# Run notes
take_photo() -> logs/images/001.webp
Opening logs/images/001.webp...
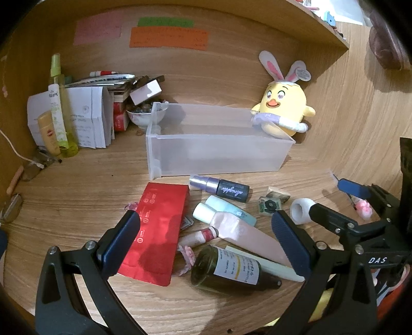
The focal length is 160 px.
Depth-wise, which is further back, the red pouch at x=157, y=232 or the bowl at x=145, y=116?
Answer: The bowl.
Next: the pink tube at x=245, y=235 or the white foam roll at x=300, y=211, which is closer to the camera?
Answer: The pink tube.
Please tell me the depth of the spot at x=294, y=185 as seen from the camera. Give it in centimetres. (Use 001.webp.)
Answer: 28 centimetres.
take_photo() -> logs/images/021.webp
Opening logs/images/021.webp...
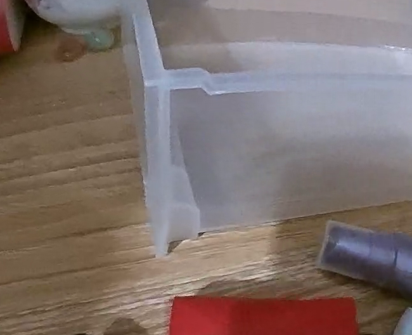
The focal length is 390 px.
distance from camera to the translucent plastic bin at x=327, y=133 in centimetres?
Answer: 12 centimetres.
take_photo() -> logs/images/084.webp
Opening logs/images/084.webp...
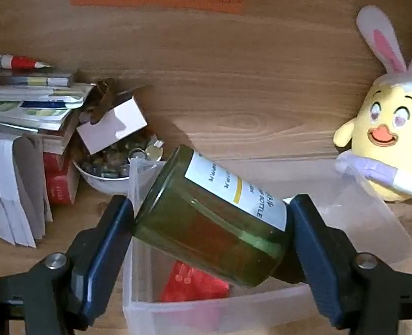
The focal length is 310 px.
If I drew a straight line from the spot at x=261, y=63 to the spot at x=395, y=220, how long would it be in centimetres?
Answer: 25 centimetres.
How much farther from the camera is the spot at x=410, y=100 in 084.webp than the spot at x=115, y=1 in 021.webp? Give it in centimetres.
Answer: 10 centimetres.
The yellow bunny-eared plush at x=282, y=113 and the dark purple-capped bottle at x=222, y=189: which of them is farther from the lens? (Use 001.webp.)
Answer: The yellow bunny-eared plush.
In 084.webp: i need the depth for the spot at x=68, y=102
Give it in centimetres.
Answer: 26 centimetres.
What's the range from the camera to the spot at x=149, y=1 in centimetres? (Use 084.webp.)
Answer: 31 centimetres.
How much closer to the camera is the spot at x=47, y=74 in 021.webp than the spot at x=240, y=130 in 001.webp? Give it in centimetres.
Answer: 18 centimetres.
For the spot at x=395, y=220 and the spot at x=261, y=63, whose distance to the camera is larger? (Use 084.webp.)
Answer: The spot at x=261, y=63.
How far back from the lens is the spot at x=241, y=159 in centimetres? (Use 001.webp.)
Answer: 26 centimetres.
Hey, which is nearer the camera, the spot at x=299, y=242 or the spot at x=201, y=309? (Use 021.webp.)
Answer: The spot at x=201, y=309.
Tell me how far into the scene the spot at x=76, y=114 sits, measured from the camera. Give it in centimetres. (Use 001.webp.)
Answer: 23 centimetres.
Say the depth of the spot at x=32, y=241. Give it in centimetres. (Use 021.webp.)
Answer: 15 centimetres.
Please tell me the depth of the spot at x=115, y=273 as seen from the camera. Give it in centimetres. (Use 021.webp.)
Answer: 14 centimetres.
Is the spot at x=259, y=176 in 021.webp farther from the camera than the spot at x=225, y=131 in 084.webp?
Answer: No.
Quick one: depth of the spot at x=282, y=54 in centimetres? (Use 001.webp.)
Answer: 39 centimetres.
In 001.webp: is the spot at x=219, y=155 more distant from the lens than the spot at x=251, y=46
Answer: No.
